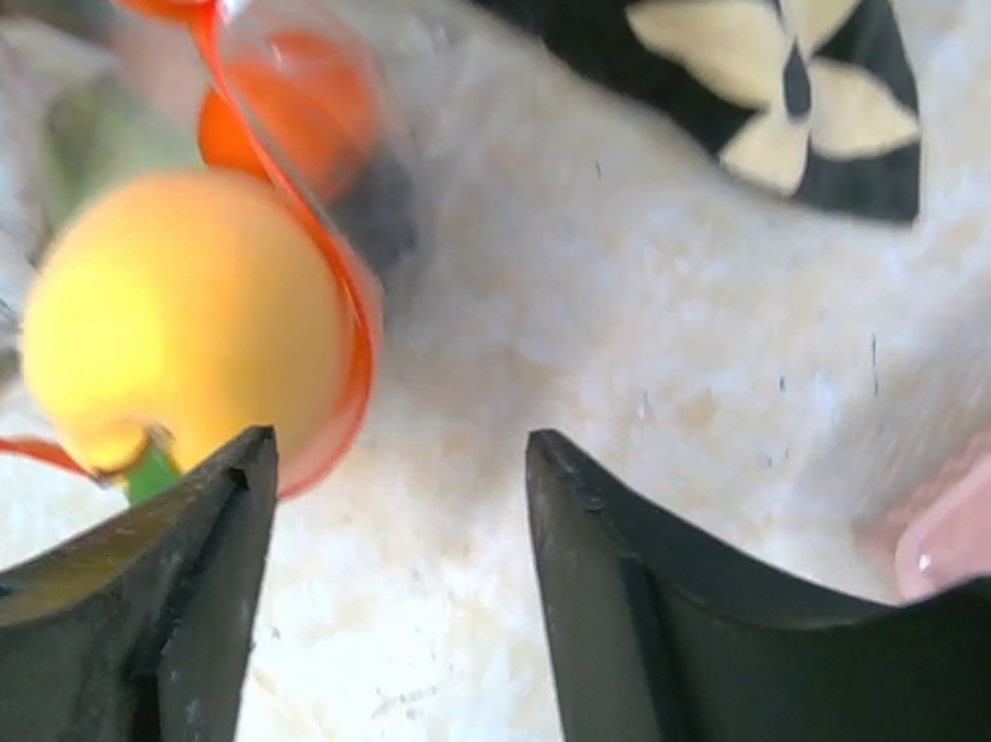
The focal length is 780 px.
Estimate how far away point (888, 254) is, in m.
0.346
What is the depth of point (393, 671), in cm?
35.9
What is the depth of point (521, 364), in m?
0.375
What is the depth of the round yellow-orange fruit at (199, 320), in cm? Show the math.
True span ≈ 7.3 cm
Endpoints: (25, 325), (350, 316)
Span in pixels = √((350 - 25)² + (325 - 316)²) = 325 px
Distance from the camera = focal length · true span / span in pixels = 780 · 7.3 / 325 = 17.5 cm
